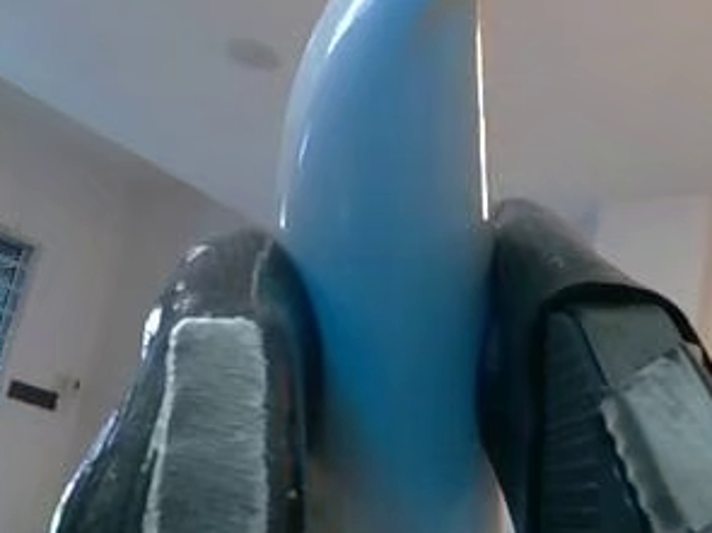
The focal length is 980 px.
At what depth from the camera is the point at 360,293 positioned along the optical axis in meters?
0.089

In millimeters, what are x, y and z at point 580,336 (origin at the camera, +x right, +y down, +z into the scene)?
(16, 5, 73)

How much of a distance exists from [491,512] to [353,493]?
1.4cm

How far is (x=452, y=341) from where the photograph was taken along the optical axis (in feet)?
0.291

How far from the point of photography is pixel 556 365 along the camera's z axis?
0.242ft

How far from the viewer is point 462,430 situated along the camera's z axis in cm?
9.1

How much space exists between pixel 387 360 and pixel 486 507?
0.060 ft

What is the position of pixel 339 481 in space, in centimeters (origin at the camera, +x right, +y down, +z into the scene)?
(-0.2, 2.1, 9.5)

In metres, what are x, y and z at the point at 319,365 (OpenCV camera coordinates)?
(-0.004, 0.009, 0.093)

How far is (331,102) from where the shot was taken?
0.288ft

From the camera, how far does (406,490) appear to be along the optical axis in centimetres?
9.3

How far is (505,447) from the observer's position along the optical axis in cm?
8.2

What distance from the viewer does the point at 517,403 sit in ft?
0.257

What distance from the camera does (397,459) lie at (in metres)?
0.092
